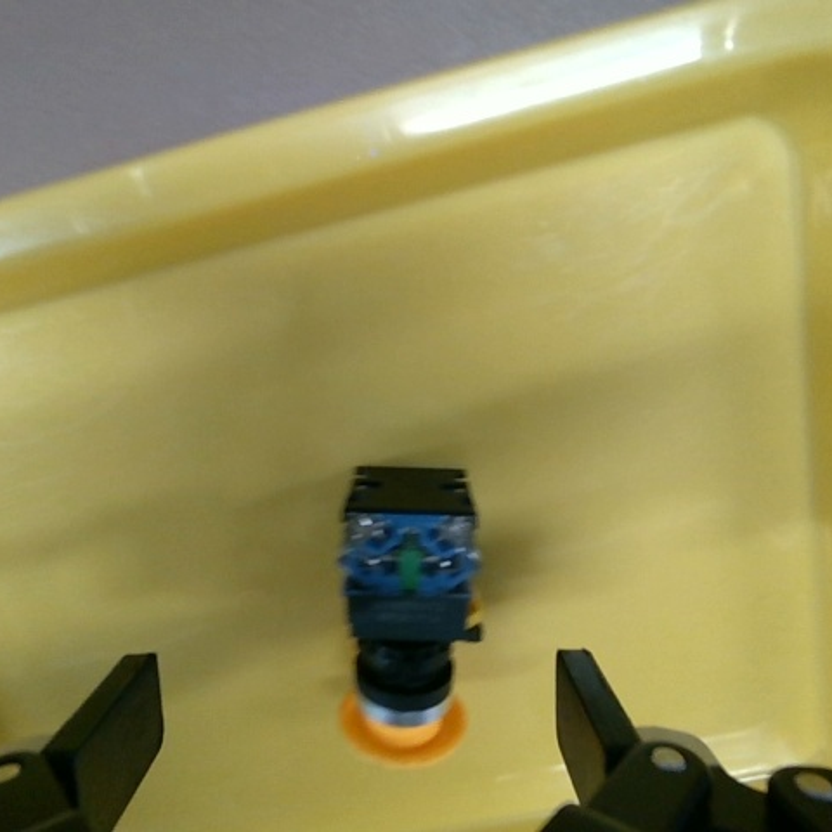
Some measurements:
Say how far the tool tip is from the yellow-capped button @ (408, 609). Tell me briefly.
Answer: Approximately 2 centimetres.
